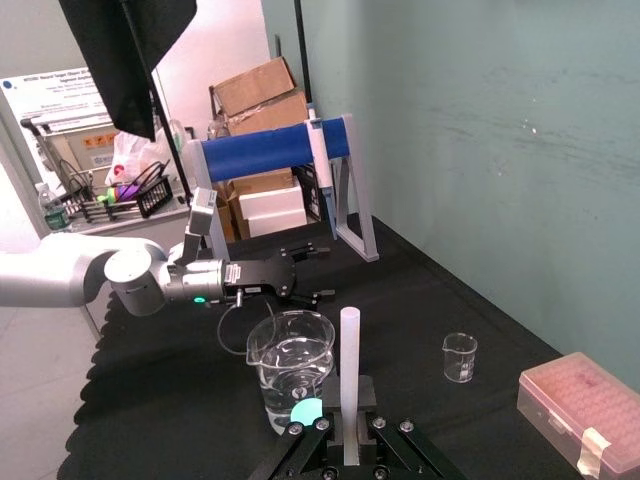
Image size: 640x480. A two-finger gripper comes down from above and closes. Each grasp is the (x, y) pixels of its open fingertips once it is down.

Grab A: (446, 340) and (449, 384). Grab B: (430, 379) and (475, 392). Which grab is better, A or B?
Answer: A

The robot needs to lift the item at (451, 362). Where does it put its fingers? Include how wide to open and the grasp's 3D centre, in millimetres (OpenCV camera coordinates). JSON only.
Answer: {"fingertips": [[434, 357], [483, 365]], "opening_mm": 60, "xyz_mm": [171, 146, 498]}

